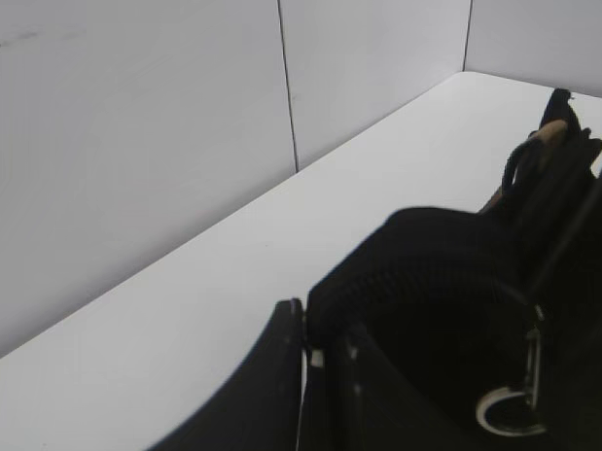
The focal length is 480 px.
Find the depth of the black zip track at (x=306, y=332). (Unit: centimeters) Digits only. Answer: 10.1
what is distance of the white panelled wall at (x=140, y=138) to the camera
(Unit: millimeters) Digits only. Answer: 442
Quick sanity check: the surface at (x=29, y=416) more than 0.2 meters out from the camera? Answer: yes
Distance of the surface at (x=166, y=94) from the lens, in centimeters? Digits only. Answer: 44.2
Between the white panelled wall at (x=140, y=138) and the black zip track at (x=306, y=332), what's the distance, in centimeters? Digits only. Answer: 38.6
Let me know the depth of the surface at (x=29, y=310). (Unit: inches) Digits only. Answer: 16.6
